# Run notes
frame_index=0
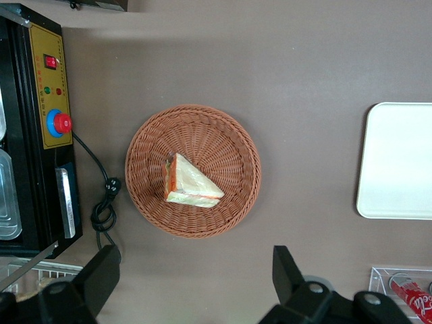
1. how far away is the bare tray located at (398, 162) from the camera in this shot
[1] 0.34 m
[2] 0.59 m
2
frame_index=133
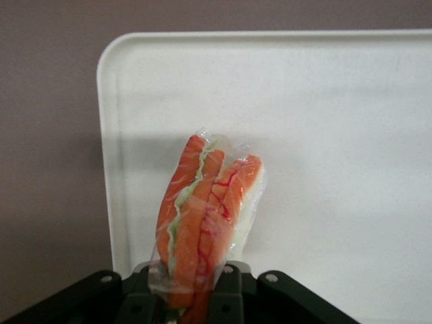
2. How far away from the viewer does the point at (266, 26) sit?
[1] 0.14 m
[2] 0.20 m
2
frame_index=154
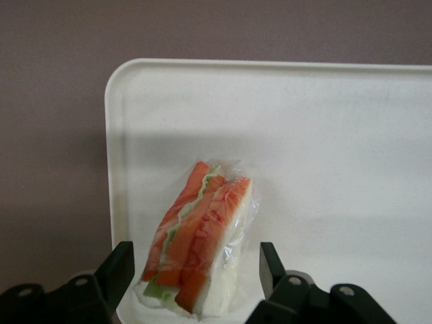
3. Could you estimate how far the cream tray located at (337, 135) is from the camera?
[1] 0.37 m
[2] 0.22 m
2
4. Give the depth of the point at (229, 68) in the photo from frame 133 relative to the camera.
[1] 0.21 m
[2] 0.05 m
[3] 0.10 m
1
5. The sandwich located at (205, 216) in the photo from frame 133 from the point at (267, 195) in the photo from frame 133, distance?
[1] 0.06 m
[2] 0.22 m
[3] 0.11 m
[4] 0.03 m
3
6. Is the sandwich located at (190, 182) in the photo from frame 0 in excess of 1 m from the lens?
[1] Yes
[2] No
2
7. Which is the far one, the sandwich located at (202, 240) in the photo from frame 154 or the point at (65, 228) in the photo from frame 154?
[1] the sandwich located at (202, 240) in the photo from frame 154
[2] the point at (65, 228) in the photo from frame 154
2
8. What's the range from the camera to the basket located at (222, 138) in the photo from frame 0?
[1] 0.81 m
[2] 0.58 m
2
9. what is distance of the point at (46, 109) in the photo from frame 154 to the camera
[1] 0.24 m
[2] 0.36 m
1
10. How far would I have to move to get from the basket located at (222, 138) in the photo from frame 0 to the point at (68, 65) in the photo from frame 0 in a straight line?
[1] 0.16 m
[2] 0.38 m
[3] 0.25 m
2
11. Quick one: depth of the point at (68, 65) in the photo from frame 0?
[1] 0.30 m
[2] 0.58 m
2
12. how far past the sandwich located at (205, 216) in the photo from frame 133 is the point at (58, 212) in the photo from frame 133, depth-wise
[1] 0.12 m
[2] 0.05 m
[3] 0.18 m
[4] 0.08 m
1
